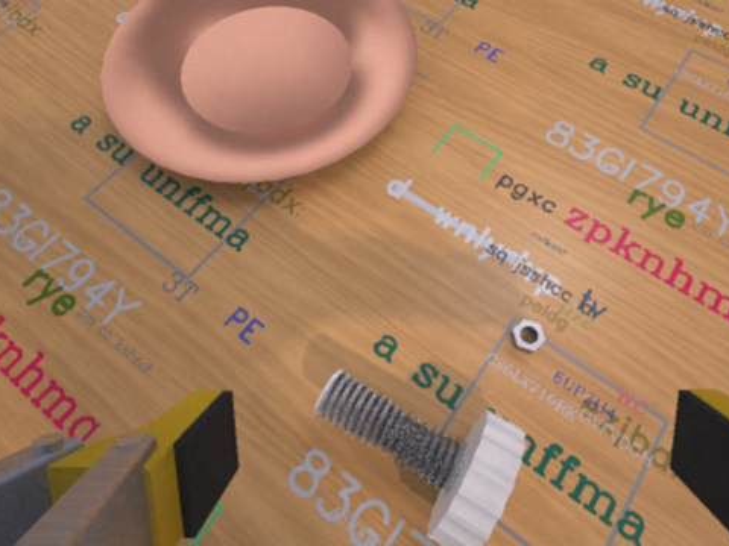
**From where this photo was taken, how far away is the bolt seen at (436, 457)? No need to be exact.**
I'd say 15 cm.

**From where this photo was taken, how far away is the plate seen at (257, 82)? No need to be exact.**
I'd say 26 cm.

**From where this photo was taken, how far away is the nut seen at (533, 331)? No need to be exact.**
I'd say 19 cm.

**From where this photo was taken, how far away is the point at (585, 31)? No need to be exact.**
I'd say 26 cm.

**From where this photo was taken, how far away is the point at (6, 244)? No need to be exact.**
I'd say 23 cm.

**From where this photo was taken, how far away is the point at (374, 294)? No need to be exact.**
I'd say 21 cm.

